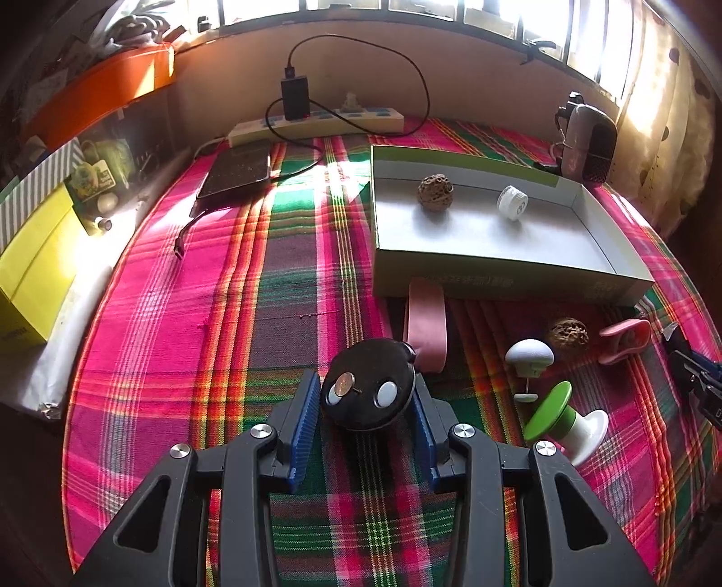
> I'm wondering how far the spot at pixel column 388, row 92 is from the spot at pixel column 208, row 267. Use cm. Digits only.
44.2
> Can you see whether the spot at pixel column 388, row 92 or the spot at pixel column 561, row 407 is farther from the camera?
spot at pixel column 388, row 92
> Could you tell me how far apart the spot at pixel column 561, row 407 and the spot at pixel column 370, row 286 really are? Use cm. Digits only.
12.1
> Could you estimate how far the spot at pixel column 209, row 371 is from the camera? Use cm. Digits only.
12.9
> What depth would a depth sensor at the camera report for the spot at pixel column 208, row 267? Use cm. Digits only.
17.8
> What is the distance between the camera and the spot at pixel column 265, row 141? Use cm. Digits only.
31.0
> Which has the lower depth value, the spot at pixel column 523, row 391 or the spot at pixel column 370, row 286?
spot at pixel column 523, row 391
> Say how far the spot at pixel column 523, row 391 is from the spot at pixel column 265, row 141. Use cm. Digits only.
39.0
